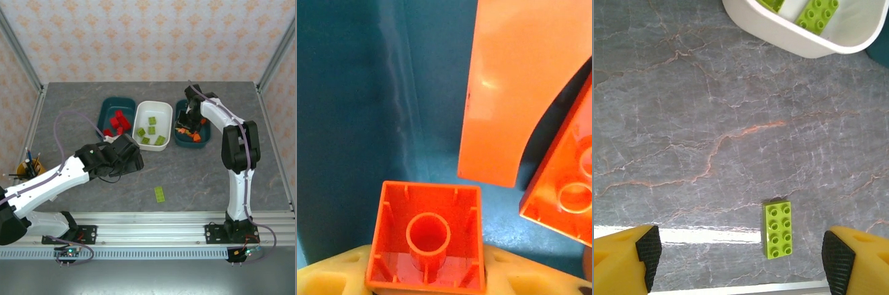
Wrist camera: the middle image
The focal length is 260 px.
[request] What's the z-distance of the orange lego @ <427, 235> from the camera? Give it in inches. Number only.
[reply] 3
